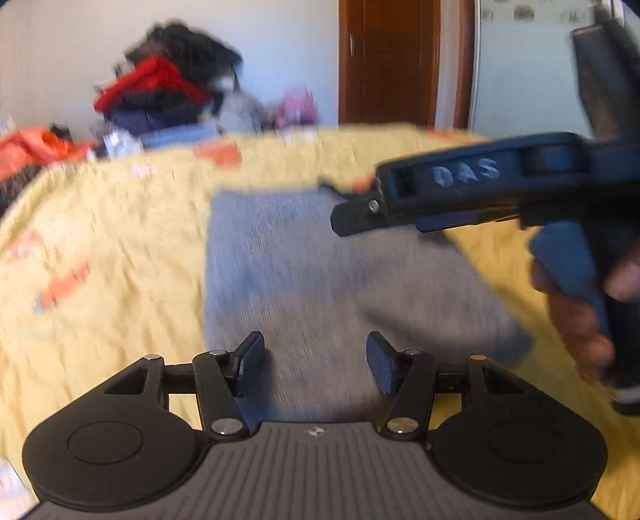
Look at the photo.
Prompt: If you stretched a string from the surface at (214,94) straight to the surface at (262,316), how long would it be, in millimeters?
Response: 1875

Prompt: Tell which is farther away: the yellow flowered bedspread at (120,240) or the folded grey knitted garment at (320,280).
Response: yellow flowered bedspread

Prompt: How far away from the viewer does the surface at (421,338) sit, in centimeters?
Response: 17.1

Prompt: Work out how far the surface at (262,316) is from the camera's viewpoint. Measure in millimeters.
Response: 182

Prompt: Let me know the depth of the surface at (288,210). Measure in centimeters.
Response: 25.0

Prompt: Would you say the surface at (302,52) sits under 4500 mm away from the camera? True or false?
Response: true

